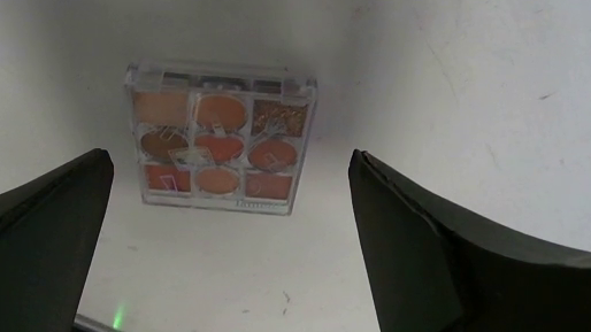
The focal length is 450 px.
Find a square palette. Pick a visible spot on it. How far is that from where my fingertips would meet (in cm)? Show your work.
Where the fingertips would meet: pixel (229, 159), depth ~ 14.9 cm
Square palette: pixel (221, 131), depth ~ 17.0 cm
Forward = object depth - fingertip depth = 17.0 - 14.9 = 2.1 cm
Right of the fingertips ~ -0.4 cm
Down from the fingertips ~ -0.8 cm
Straight-line distance = sqrt(forward**2 + right**2 + down**2) = sqrt(2.1**2 + (-0.4)**2 + (-0.8)**2) = 2.3 cm
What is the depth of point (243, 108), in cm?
16.1
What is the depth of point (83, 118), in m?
0.175
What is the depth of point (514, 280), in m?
0.058
